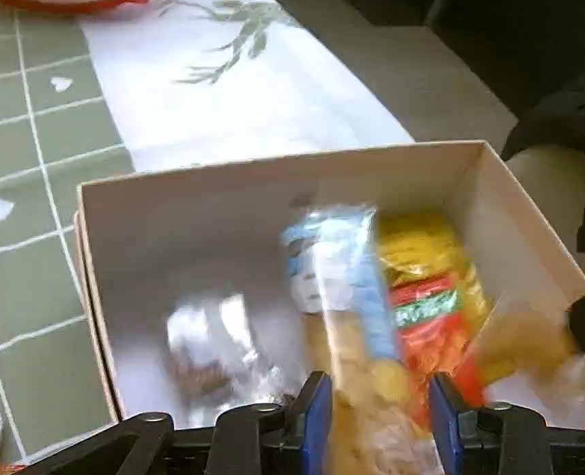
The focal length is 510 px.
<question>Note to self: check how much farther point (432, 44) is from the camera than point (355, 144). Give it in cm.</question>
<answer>181.5 cm</answer>
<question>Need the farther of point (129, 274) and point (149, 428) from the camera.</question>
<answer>point (129, 274)</answer>
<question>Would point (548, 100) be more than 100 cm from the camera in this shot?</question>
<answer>no</answer>
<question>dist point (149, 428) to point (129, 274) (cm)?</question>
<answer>13.0 cm</answer>
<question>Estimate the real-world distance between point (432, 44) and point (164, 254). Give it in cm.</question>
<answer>221.4 cm</answer>
